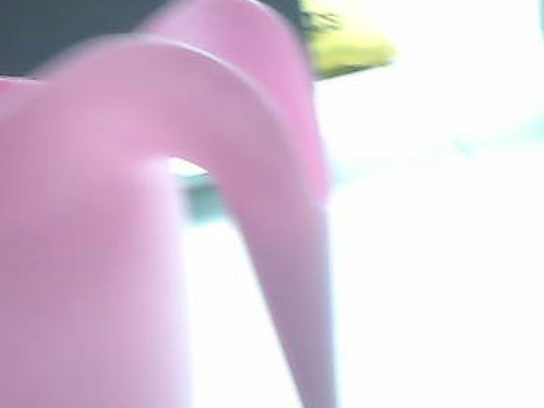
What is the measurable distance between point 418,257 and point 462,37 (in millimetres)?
494

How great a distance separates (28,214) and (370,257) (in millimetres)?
288

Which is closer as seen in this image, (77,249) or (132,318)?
(77,249)

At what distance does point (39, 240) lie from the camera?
0.617 ft

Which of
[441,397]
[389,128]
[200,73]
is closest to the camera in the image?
[200,73]

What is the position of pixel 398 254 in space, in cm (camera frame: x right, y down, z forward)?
(8.2, 3.3, 43.3)

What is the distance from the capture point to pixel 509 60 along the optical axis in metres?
0.715

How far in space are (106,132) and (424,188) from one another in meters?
0.361

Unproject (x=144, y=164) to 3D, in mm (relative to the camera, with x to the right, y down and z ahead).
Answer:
(-38, -12, 196)

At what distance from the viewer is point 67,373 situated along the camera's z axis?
0.213m

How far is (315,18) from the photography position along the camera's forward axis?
81.0cm

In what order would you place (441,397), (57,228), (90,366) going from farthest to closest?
1. (441,397)
2. (90,366)
3. (57,228)

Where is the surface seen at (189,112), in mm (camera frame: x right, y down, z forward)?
(-22, -24, 174)

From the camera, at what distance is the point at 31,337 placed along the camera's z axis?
20.2cm

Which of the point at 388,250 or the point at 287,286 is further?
the point at 388,250

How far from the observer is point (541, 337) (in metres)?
0.338

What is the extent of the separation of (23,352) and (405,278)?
0.259 meters

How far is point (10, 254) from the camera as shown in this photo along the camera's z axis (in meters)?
0.187

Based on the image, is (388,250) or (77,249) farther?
(388,250)

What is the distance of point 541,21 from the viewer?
0.596m

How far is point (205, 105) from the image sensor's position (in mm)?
171

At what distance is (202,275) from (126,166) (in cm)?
28.1

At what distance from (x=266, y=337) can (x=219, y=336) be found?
30 millimetres
